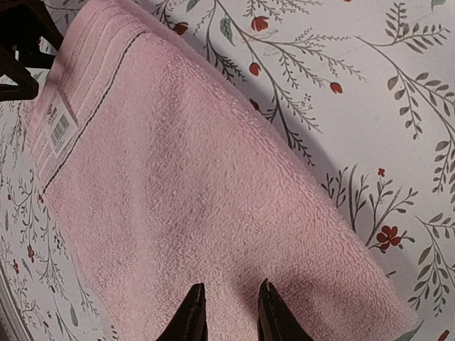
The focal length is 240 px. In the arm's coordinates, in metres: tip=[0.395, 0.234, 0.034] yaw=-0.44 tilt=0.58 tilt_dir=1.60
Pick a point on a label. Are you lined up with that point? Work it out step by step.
Label: at (60, 122)
Going straight down, the gripper lands at: (237, 285)
Offset right in the picture: about -0.127 m
Offset up in the picture: about 0.092 m
Picture right, in the arm's axes = (cos(yaw), sin(yaw)) = (cos(-0.44), sin(-0.44)) = (0.905, -0.426)
Picture up, in the arm's axes = (-sin(yaw), cos(yaw)) = (0.426, 0.905)
Move = offset right * picture right + offset up * picture up = -0.127 * (0.905, -0.426) + 0.092 * (0.426, 0.905) = (-0.076, 0.137) m
Goal = tip + move = (0.395, 0.234) + (-0.076, 0.137) = (0.319, 0.371) m
Length of the move = sqrt((-0.076)^2 + 0.137^2) = 0.157 m
Lined up (within 0.02 m)? 0.157 >= 0.02, so no
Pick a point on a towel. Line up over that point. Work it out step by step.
Towel: at (174, 190)
Going straight down, the gripper lands at: (237, 285)
Offset right in the picture: about -0.028 m
Offset up in the picture: about 0.044 m
Picture right, in the arm's axes = (cos(yaw), sin(yaw)) = (cos(-0.44), sin(-0.44)) = (0.905, -0.426)
Picture up, in the arm's axes = (-sin(yaw), cos(yaw)) = (0.426, 0.905)
Move = offset right * picture right + offset up * picture up = -0.028 * (0.905, -0.426) + 0.044 * (0.426, 0.905) = (-0.007, 0.052) m
Goal = tip + move = (0.395, 0.234) + (-0.007, 0.052) = (0.388, 0.286) m
Length of the move = sqrt((-0.007)^2 + 0.052^2) = 0.052 m
Lined up before moving (within 0.02 m)? 0.052 >= 0.02, so no
